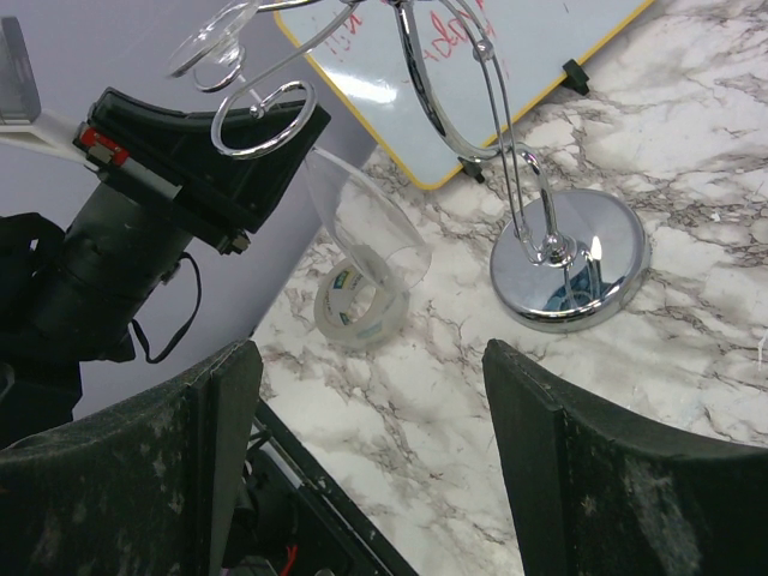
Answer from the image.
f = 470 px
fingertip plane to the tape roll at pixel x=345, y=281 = 11.9 inches
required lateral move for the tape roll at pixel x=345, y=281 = Left
